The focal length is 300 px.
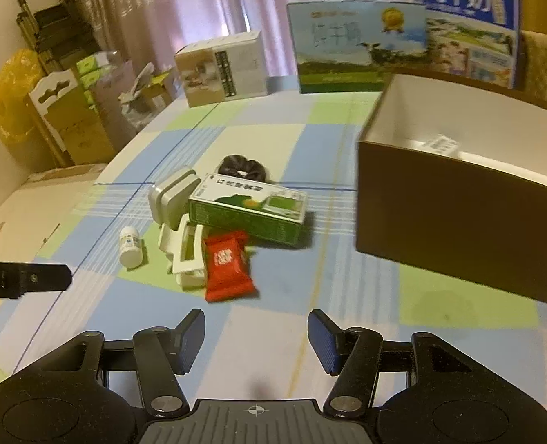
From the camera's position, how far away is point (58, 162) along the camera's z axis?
3.996 feet

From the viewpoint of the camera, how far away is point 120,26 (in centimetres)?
141.8

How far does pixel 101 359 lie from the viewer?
0.226 feet

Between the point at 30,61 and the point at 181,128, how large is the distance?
4.297ft

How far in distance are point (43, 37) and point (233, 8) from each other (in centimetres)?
110.8

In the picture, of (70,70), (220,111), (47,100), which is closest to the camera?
(220,111)

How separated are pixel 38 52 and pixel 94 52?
0.445 meters

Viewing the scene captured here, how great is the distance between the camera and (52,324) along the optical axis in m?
0.268

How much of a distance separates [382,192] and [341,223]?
0.096m

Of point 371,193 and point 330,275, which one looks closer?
point 371,193

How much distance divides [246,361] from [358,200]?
16.0cm

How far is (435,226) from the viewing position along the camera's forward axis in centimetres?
22.6

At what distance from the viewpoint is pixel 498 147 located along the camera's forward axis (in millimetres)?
351

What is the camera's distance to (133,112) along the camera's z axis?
1108 mm

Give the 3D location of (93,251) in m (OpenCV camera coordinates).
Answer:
(-0.235, 0.035, 0.350)

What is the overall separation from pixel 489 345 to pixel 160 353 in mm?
253

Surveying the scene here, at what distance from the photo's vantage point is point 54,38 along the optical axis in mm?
1216

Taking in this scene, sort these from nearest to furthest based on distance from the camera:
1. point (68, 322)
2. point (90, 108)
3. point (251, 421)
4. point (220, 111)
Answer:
point (251, 421) < point (68, 322) < point (220, 111) < point (90, 108)

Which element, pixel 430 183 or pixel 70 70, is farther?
pixel 70 70

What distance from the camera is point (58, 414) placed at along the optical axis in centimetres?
4.1

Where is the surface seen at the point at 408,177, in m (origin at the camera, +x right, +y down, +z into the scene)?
(0.100, -0.034, 0.211)

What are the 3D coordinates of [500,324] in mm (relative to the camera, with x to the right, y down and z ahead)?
(203, 85, 204)

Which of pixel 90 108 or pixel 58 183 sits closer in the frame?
pixel 90 108
